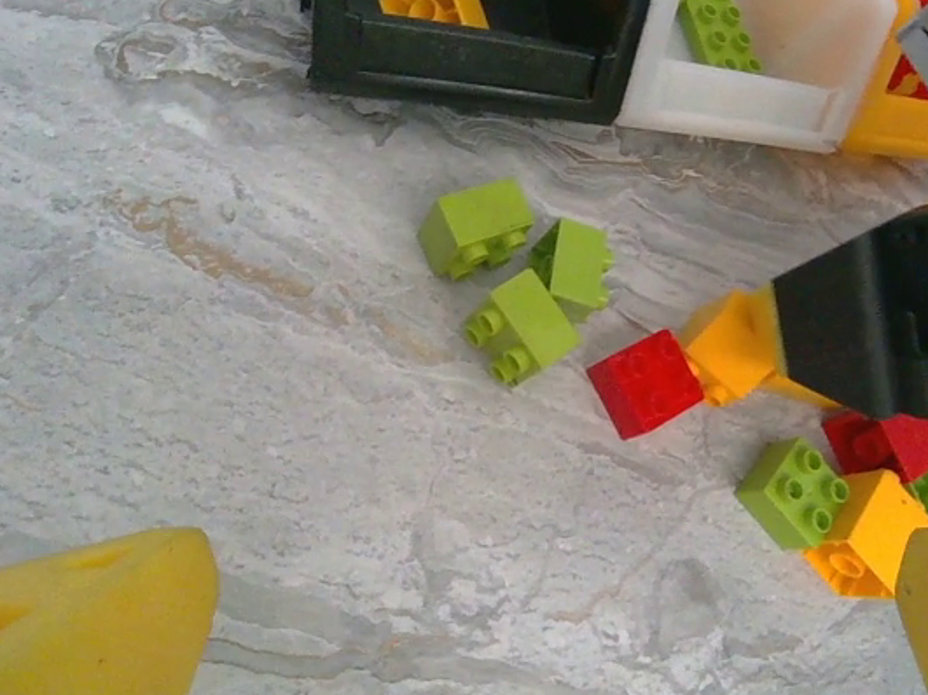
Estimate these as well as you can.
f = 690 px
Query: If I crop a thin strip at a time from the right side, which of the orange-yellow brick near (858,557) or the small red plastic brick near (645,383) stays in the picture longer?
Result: The small red plastic brick.
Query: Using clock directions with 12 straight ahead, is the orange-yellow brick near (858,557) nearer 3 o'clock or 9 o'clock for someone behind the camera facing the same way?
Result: 3 o'clock.
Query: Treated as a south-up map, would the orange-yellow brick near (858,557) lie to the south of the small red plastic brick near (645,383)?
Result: No.
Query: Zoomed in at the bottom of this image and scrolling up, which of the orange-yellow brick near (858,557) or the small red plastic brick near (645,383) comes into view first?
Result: The orange-yellow brick.
